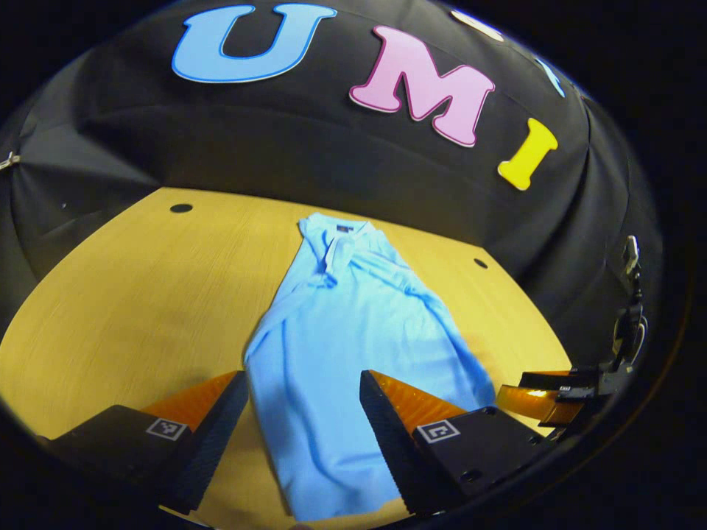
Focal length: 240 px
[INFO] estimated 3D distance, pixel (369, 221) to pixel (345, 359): 44.0 cm
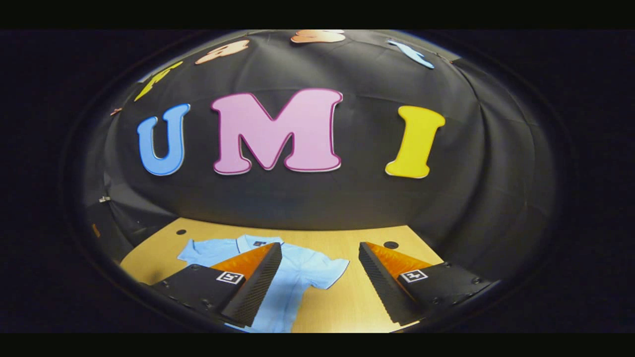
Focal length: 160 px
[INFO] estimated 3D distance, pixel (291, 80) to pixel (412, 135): 42.9 cm
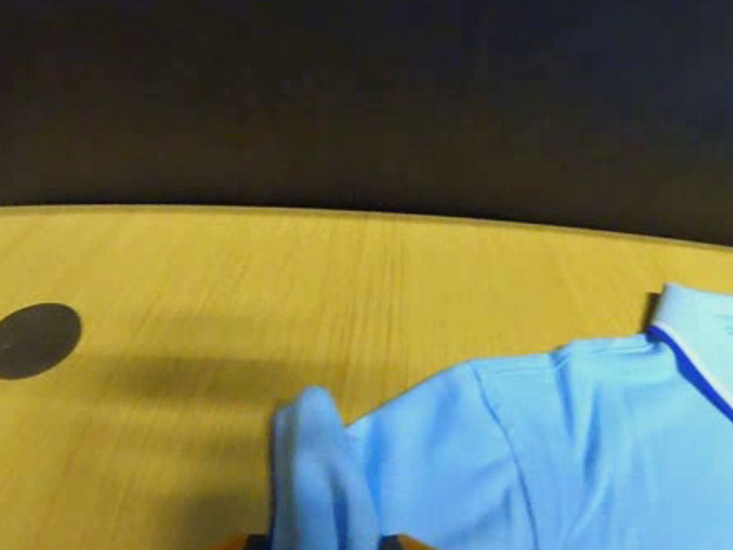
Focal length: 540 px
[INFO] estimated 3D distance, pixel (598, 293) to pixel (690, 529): 14.2 cm
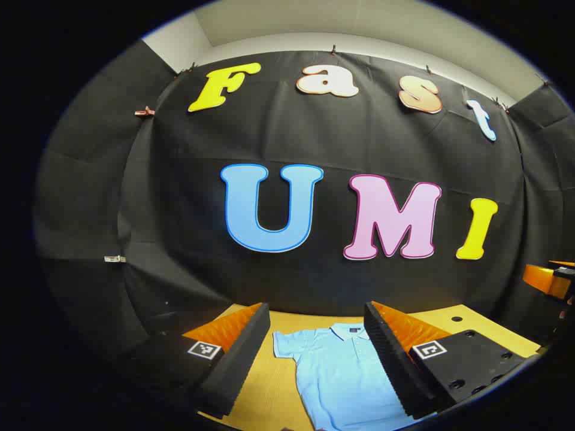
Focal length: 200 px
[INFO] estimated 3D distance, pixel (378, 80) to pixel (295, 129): 52.7 cm
